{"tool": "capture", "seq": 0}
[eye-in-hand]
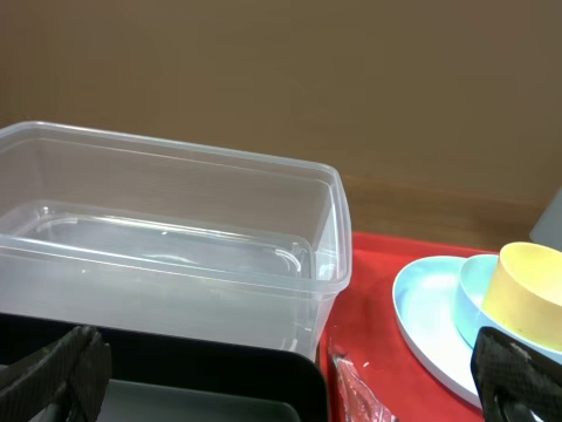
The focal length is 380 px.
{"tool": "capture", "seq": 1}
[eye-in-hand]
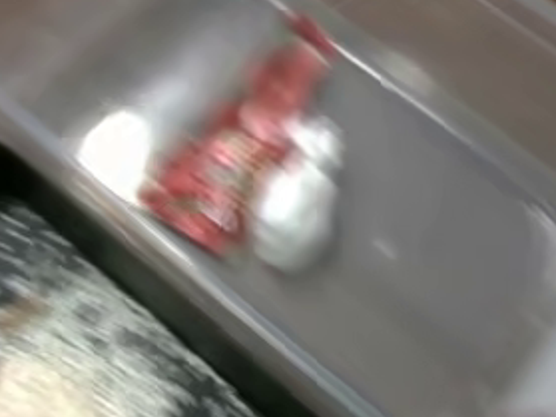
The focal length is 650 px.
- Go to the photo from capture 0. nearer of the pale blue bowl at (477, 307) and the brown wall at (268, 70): The pale blue bowl
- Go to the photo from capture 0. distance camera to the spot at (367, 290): 37.7 cm
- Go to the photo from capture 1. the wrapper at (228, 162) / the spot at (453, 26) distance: 12.9 cm
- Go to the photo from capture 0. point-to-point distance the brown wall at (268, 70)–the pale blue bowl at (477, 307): 42.2 cm
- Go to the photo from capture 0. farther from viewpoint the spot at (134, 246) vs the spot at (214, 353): The spot at (134, 246)
